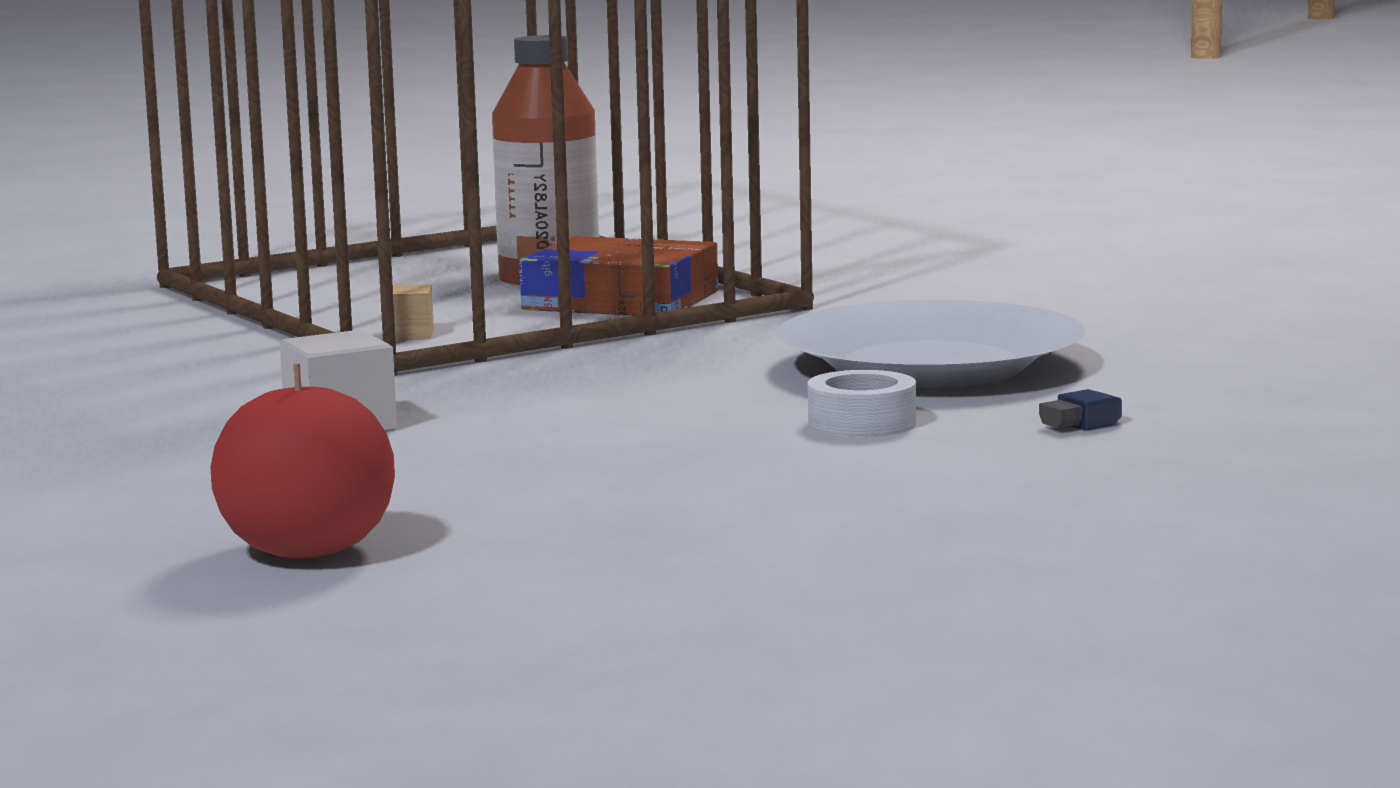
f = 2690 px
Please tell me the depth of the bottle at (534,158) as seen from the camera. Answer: From the lens, the bottle at (534,158) is about 1.50 m away.
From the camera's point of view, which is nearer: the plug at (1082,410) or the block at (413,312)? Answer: Between the plug at (1082,410) and the block at (413,312), the one that comes first in depth is the plug.
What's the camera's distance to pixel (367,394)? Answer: Looking through the camera, pixel (367,394) is about 1.18 m away.
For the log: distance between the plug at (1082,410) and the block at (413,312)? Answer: Between the plug at (1082,410) and the block at (413,312), the distance is 0.38 m.
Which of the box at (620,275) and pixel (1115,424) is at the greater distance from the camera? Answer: Given the box at (620,275) and pixel (1115,424), the farther one from the lens is the box at (620,275).
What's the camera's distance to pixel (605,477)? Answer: The distance from the camera to pixel (605,477) is 1.11 m.
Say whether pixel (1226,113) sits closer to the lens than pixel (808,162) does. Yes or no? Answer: no
